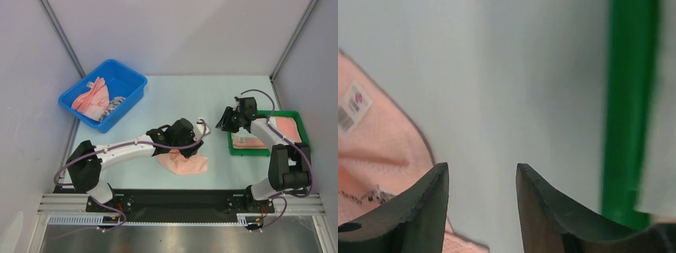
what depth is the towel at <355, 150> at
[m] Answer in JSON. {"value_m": 0.31}
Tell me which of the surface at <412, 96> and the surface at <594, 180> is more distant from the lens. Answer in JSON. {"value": "surface at <412, 96>"}
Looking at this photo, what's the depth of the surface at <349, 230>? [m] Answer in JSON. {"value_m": 0.07}
